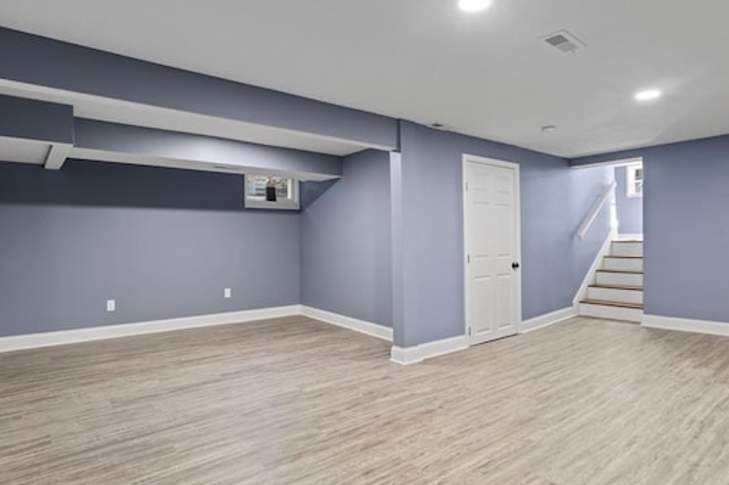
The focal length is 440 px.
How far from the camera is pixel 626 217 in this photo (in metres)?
8.23

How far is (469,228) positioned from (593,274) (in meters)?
3.33

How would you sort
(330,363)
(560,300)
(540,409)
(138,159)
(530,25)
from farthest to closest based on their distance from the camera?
(560,300) → (138,159) → (330,363) → (540,409) → (530,25)

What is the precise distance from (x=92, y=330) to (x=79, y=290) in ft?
1.70

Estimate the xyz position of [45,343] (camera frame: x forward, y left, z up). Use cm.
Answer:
(513, 372, -118)

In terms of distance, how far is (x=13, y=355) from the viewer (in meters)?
4.73

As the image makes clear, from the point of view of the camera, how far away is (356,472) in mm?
2313

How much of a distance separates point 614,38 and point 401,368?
3111mm

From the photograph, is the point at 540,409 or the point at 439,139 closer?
the point at 540,409

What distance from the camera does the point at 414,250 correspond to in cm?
443

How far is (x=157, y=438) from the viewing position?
9.06 ft

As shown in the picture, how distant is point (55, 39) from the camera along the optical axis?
259cm

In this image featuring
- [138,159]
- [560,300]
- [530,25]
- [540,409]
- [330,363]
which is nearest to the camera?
[530,25]

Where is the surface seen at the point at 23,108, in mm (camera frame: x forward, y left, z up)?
(3625, 2792, 1099)

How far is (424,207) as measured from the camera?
4.55m

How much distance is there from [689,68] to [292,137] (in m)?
3.57

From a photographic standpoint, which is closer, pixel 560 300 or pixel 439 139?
pixel 439 139

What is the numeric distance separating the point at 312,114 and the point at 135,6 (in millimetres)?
1618

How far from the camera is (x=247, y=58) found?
2846mm

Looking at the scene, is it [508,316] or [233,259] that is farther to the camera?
[233,259]

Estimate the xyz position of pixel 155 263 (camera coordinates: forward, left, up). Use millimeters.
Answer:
(5874, 2795, -280)

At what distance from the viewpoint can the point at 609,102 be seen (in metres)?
3.77

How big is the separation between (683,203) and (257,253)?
19.2ft
